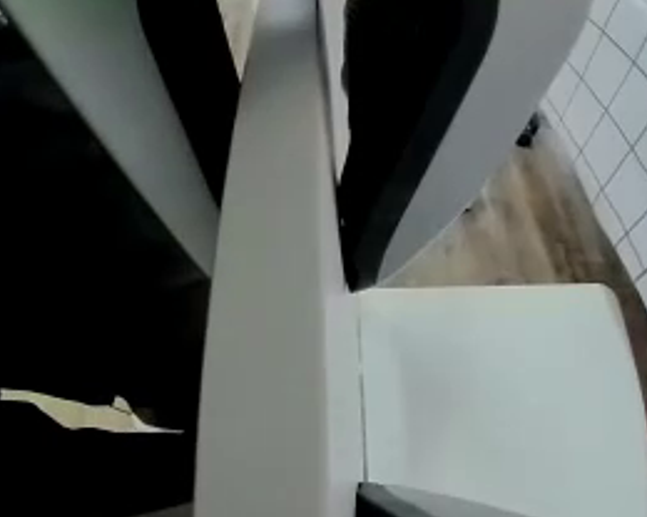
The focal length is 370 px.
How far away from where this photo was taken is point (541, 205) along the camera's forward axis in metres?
1.060

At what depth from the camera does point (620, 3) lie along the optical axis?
11.92 inches

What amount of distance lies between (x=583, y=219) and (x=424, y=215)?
123.1cm

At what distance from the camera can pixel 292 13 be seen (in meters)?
0.111

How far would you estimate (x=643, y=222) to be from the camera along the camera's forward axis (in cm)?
32.6

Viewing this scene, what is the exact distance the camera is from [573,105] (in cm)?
42.5

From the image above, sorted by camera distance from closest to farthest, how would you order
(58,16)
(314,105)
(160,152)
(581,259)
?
(58,16), (160,152), (314,105), (581,259)

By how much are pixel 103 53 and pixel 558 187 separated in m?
1.316

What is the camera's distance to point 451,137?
0.229 feet

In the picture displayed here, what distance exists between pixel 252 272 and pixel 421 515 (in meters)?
0.068

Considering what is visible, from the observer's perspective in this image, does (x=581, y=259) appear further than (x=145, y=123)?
Yes

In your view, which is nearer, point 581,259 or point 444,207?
point 444,207

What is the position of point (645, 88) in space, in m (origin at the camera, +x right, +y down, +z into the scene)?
(0.323, -0.180, 0.298)

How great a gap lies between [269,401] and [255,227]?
1.29 inches

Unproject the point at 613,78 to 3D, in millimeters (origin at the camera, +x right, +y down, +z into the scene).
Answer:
(321, -208, 342)

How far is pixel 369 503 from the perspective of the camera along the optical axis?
8.5cm

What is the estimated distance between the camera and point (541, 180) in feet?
3.623

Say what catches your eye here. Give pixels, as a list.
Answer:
- seat (501, 398)
